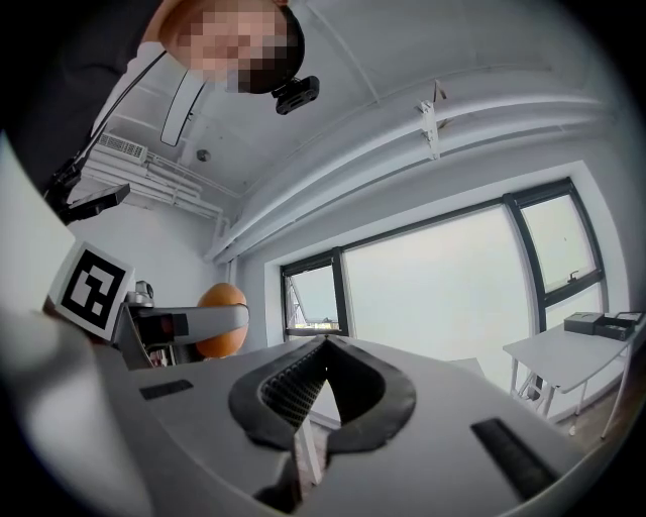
what is distance of point 263,333 to the camera 1.63 m
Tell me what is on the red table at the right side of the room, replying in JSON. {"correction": "The table on the right is white, not red.", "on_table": "dark grey box-like items"}
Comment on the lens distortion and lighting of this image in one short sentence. The image has strong fisheye distortion with dark corners, and bright daylight comes through the windows.
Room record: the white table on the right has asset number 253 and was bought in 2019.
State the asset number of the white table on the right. Asset number 253
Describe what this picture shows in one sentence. A fisheye view from a gripper with black ridged fingers shows a pale room with large dark-framed windows, white pipes near the ceiling, a white table on the right, and a person with a pixelated face leaning in at the top.
Compare point 221,261 with the point at 222,296: which one is closer to the camera? the point at 222,296
